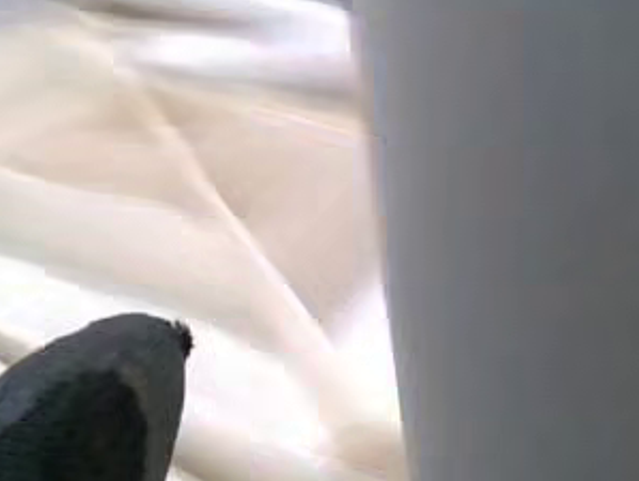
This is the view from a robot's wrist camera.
Question: Tell which is farther away: pixel (157, 469) or pixel (503, 469).
Answer: pixel (157, 469)

Question: How far away does pixel (116, 428) sit from the point where this was shot? No need to be exact.
Answer: 8 cm

Question: I'd like the distance from the camera to pixel (82, 390). No need to be exact.
Answer: 8 cm

Question: Pixel (90, 368) is how far from the camera? No need to be exact.
Answer: 8 cm

Question: What's the spatial distance between pixel (157, 469) and pixel (503, 469)? No need to be exact.
Answer: 4 cm

